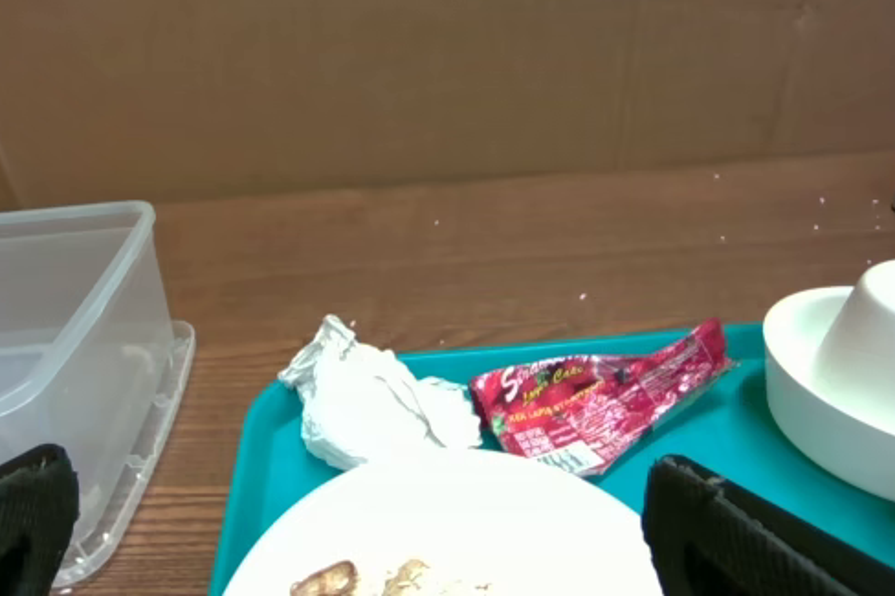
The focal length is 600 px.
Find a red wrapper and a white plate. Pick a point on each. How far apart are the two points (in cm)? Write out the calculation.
Red wrapper: at (571, 409), depth ≈ 30.3 cm
White plate: at (481, 512), depth ≈ 25.6 cm
Difference across the image ≈ 6.4 cm
Depth difference = 30.3 - 25.6 = 4.7 cm
Total distance = √(difference across the image² + depth difference²) = √(6.4² + 4.7²) = 7.9 cm
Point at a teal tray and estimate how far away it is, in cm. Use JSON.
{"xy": [721, 431], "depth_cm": 29.9}
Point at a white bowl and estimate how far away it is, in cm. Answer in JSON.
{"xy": [894, 464], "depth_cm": 23.6}
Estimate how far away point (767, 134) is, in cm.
56.9
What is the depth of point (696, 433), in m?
0.300
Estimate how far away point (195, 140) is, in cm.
61.2
